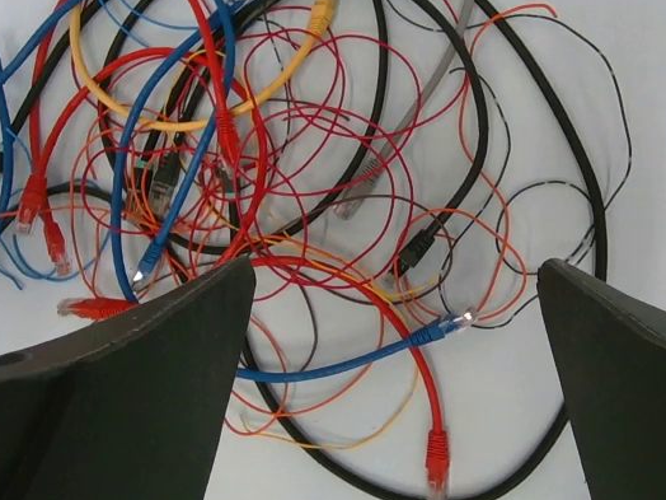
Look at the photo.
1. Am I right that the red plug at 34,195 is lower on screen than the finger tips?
No.
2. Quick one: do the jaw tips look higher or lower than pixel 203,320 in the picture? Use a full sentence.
In the picture, the jaw tips appear higher than pixel 203,320.
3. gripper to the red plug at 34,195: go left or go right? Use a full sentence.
To grasp the red plug at 34,195, the jaws have to slide left.
